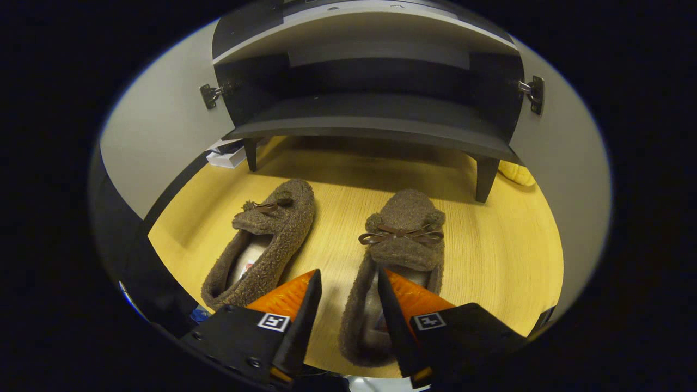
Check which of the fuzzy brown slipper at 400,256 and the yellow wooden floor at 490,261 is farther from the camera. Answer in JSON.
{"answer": "yellow wooden floor"}

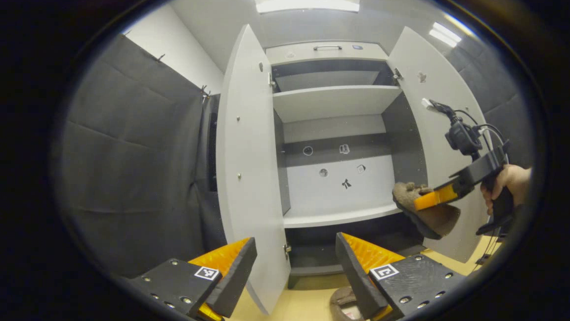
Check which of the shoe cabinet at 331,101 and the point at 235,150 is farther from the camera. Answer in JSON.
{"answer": "shoe cabinet at 331,101"}

